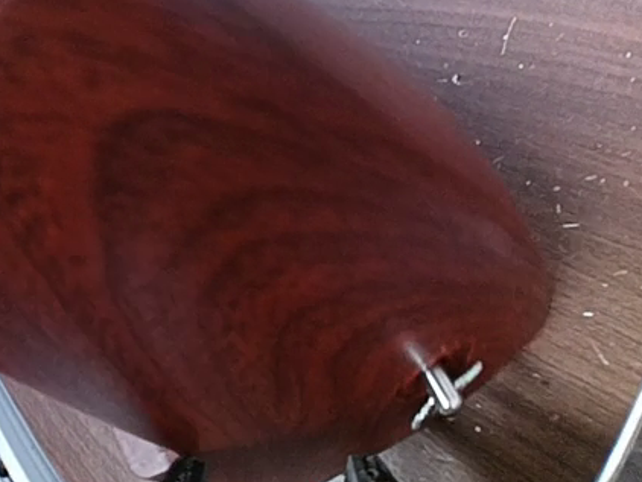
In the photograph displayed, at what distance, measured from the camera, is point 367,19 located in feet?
0.672

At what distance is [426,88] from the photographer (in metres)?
0.179

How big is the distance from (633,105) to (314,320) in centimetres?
13.1

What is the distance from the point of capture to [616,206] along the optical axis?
137mm

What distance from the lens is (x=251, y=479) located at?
0.111 m

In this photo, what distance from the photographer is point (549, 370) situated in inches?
5.13

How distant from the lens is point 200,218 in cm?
6.3

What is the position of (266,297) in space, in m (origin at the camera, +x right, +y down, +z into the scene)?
(-0.008, 0.008, 0.076)

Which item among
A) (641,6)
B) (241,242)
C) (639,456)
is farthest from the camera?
(641,6)

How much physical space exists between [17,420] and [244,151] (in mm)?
225

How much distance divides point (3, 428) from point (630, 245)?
0.896 feet

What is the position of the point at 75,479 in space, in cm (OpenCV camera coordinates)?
(-9.9, 10.1, 18.2)

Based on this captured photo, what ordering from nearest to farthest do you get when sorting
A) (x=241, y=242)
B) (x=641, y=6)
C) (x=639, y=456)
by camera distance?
(x=241, y=242), (x=639, y=456), (x=641, y=6)

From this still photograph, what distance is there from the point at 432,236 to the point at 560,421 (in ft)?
0.261

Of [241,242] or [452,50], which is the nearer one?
[241,242]

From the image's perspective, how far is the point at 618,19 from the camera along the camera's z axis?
6.08 inches

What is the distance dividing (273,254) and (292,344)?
0.81 inches

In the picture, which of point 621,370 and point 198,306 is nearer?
point 198,306

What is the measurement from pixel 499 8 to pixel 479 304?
0.435ft

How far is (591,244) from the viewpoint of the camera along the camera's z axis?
13.7cm

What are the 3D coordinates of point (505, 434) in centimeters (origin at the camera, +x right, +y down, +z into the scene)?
(5.1, 5.3, 12.9)

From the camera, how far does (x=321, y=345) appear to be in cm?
8.8

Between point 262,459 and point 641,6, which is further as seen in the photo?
point 641,6
